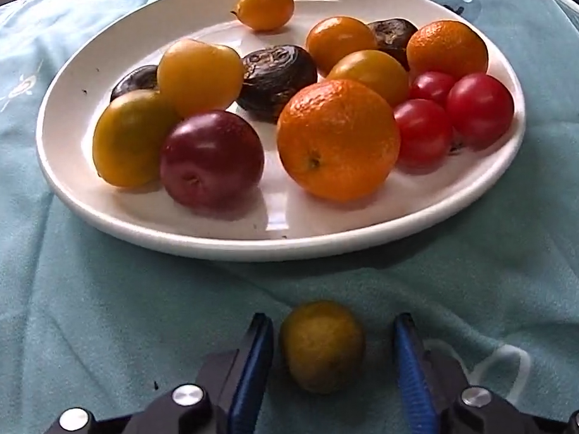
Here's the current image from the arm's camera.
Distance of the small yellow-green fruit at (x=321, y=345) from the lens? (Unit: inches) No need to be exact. Depth: 4 inches.
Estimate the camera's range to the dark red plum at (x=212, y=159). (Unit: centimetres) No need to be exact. It's 13 centimetres away.
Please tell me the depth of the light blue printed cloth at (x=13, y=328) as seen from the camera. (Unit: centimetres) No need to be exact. I'd say 11 centimetres.
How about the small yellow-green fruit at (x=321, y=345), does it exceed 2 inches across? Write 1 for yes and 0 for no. 0
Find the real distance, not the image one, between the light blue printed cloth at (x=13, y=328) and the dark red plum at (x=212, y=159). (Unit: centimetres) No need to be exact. roughly 11 centimetres
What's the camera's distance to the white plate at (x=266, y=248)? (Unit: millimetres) Somewhere near 108 millimetres.
